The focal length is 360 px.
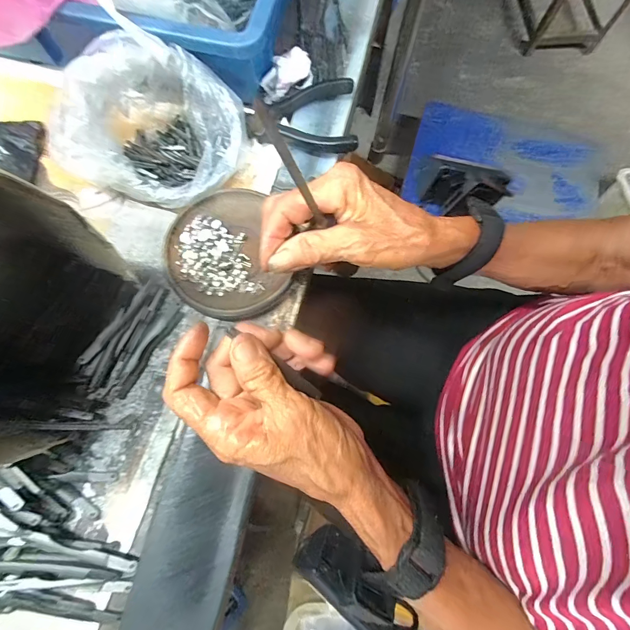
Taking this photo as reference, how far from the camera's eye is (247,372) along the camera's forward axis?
0.196 m

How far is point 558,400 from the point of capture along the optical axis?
242 mm

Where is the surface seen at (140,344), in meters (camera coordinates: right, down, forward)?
(-0.139, 0.023, 0.288)

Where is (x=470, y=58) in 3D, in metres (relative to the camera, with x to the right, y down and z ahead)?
(0.533, -0.879, 1.241)

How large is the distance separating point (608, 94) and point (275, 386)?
1606mm

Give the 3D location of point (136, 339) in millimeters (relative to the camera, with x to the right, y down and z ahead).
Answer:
(-142, 19, 287)

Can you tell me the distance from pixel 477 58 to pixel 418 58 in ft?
0.707

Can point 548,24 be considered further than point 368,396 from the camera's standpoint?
Yes

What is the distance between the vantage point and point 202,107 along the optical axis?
317 millimetres

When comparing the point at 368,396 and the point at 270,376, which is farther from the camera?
the point at 368,396

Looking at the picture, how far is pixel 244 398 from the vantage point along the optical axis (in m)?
0.206

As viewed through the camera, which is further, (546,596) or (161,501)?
(161,501)

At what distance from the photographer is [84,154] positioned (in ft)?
0.940

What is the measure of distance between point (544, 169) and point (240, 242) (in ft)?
3.379

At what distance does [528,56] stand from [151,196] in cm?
150.2

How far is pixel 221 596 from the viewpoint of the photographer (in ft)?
0.783

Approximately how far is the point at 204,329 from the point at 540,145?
1165 mm

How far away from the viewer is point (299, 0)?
0.403 m

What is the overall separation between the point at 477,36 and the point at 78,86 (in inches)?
58.19

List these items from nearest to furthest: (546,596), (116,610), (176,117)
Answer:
(546,596) → (116,610) → (176,117)

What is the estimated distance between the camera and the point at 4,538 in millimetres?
230

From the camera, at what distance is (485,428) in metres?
0.301

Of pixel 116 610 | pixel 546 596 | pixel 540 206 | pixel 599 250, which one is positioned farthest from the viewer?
pixel 540 206
